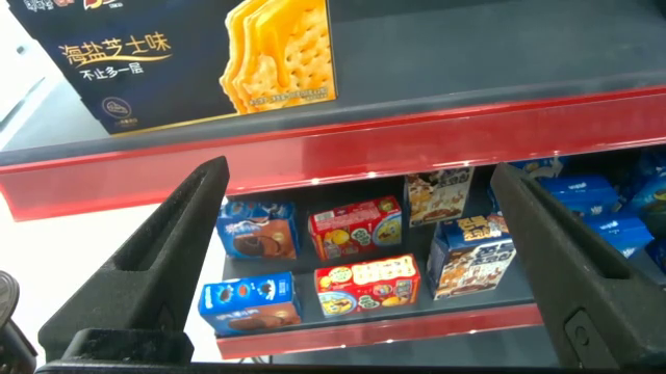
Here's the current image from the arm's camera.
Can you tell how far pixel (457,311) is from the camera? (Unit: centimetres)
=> Close to 50.5 centimetres.
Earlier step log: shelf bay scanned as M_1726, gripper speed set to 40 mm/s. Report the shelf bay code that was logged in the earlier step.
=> M_1726
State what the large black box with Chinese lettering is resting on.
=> The upper shelf
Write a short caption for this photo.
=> Gripper facing shelves of boxed snacks
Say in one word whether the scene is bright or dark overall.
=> Bright
